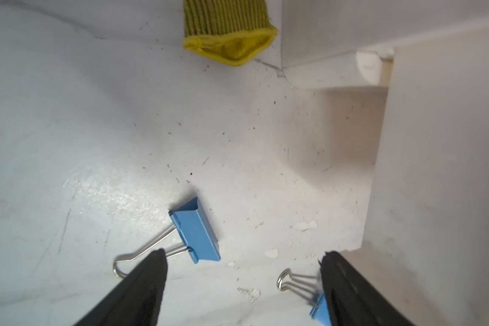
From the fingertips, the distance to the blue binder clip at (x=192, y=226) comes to 8.6 centimeters.
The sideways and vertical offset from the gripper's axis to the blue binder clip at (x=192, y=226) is 4.5 centimeters to the left and 4.2 centimeters down.
